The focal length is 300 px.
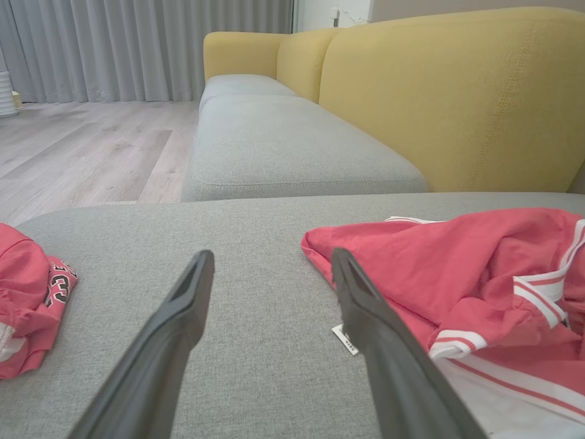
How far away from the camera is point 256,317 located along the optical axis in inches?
9.45

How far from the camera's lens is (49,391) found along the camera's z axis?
0.574 ft

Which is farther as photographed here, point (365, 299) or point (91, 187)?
point (91, 187)

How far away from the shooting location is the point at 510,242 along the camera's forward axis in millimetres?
248

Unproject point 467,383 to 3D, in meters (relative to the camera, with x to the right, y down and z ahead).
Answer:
(0.121, 0.114, 0.205)

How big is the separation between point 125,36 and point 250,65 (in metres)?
1.58

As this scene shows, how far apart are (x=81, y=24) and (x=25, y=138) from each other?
1.78 meters

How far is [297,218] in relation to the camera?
1.294ft

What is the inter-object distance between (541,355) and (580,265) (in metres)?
0.08

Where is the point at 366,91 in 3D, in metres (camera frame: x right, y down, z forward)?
(0.260, -0.454, 1.089)

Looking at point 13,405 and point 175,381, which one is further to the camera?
point 13,405

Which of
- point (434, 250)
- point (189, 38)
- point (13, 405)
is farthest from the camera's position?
point (189, 38)

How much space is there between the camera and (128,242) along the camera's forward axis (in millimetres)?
325

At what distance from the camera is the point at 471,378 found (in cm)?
20.9

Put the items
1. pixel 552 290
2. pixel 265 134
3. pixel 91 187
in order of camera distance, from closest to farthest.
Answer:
pixel 552 290
pixel 265 134
pixel 91 187

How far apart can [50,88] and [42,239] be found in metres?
3.94

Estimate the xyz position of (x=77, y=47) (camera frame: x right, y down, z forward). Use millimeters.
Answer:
(-2278, -1841, 2989)

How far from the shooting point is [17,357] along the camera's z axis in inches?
6.88

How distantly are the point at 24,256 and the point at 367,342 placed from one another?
305mm

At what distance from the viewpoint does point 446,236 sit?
0.902ft

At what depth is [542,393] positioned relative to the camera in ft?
0.63

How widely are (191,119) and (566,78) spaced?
257.7cm
